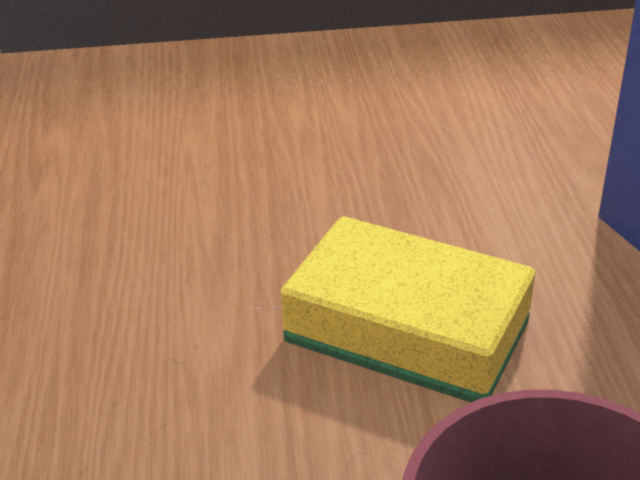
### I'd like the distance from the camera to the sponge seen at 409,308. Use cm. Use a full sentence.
From the lens, the sponge seen at 409,308 is about 41.8 centimeters away.

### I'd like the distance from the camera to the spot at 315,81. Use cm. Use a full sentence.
From the lens, the spot at 315,81 is about 64.2 centimeters away.

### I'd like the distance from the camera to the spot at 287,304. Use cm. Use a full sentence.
From the lens, the spot at 287,304 is about 43.3 centimeters away.

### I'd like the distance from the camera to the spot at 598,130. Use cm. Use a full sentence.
From the lens, the spot at 598,130 is about 58.7 centimeters away.

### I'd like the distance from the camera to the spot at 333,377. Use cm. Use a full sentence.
From the lens, the spot at 333,377 is about 43.0 centimeters away.

